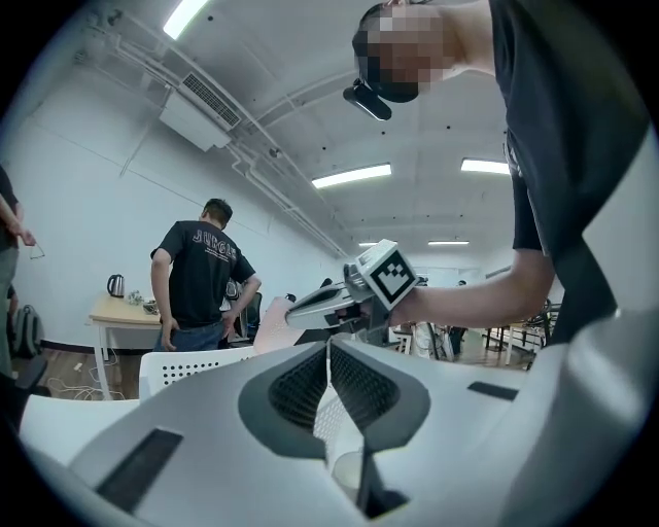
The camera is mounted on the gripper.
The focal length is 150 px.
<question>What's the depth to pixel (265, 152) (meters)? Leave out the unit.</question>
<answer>2.268</answer>
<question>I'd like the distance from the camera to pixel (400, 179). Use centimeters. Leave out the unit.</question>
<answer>318.2</answer>
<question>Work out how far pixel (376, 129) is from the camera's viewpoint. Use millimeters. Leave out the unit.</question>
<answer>2046</answer>
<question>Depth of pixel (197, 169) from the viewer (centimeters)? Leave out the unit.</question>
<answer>175.2</answer>
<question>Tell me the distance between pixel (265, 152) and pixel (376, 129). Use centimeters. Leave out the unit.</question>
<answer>192.6</answer>
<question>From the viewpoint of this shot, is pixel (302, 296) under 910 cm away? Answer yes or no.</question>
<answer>Yes</answer>
